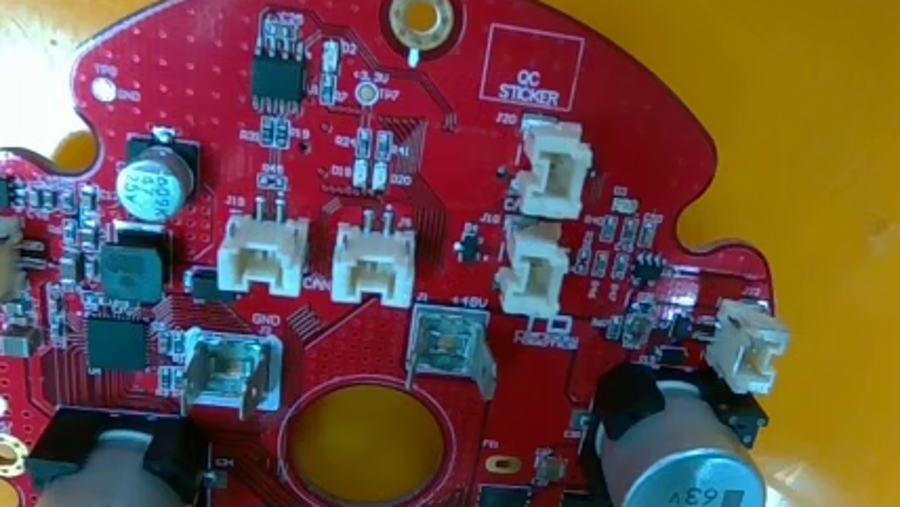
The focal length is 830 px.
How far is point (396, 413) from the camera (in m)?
0.101
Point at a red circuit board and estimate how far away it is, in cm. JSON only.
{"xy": [453, 133], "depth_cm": 8.4}
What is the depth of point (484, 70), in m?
0.082
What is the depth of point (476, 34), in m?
0.080
